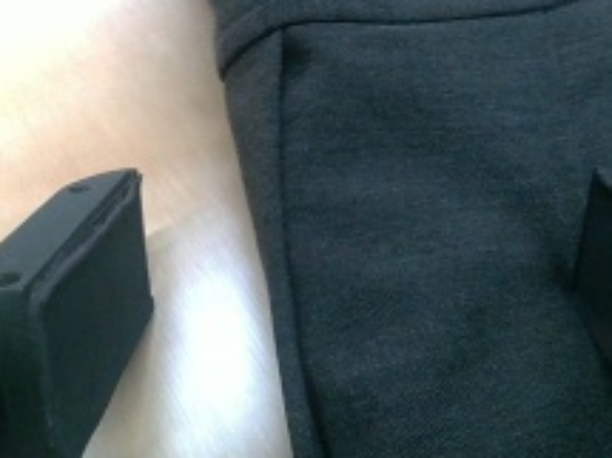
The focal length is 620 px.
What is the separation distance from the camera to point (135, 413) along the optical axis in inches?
4.65

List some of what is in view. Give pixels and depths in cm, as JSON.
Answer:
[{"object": "skirt", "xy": [516, 163], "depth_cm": 16.0}]

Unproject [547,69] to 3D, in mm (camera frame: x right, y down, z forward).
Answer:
(69, -45, 173)

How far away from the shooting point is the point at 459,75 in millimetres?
167

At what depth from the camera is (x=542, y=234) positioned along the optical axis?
0.147m

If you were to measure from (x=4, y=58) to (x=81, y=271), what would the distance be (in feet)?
0.302

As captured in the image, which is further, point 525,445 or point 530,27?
point 530,27

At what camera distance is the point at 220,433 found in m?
0.118

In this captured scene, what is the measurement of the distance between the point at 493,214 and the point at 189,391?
83 mm

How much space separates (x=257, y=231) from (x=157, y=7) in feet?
0.215

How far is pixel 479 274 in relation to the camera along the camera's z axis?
0.456 feet

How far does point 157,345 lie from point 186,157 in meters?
0.044

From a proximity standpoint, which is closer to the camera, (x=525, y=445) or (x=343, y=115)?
(x=525, y=445)

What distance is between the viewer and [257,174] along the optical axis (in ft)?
0.464

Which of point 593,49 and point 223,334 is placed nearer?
point 223,334

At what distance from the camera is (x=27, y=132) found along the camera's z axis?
14.0 centimetres

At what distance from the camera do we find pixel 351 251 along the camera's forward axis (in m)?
0.141

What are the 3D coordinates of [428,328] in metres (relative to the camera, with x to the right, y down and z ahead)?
(0.026, 0.021, 0.129)
